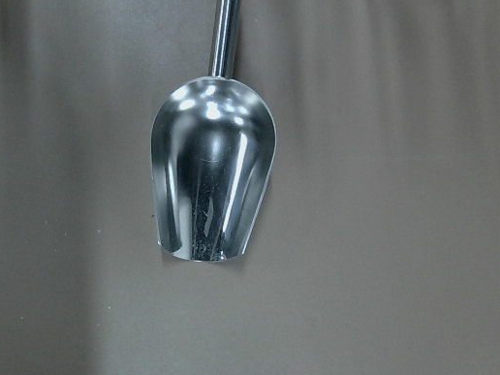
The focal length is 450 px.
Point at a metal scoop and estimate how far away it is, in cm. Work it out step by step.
Pixel: (214, 131)
Edge pixels: (157, 114), (270, 114)
Apparent size = 270 - 157 = 113 px
Physical size: about 8.6 cm
Depth = focal length * physical size / apparent size = 450 * 8.6 / 113 = 34.2 cm
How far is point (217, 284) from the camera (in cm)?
37.7
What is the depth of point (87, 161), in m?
0.372
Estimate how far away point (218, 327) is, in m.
0.375
